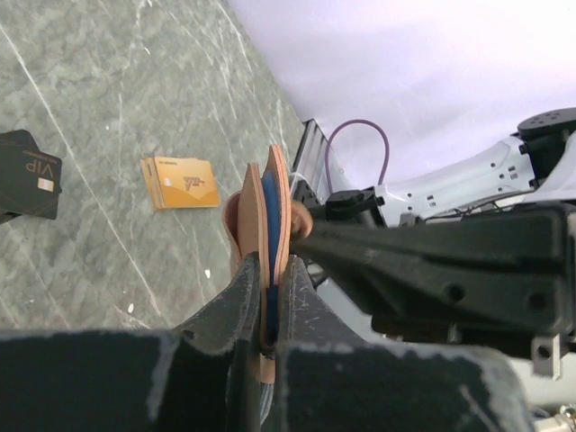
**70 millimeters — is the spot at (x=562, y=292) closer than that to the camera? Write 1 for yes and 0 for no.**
0

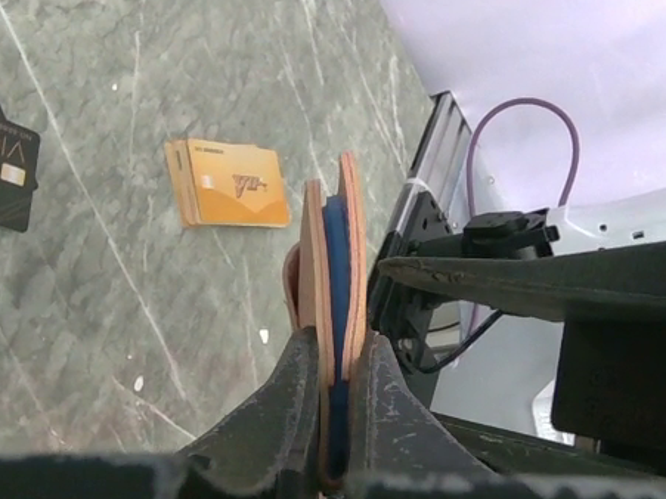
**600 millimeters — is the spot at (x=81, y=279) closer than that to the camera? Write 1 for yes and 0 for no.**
1

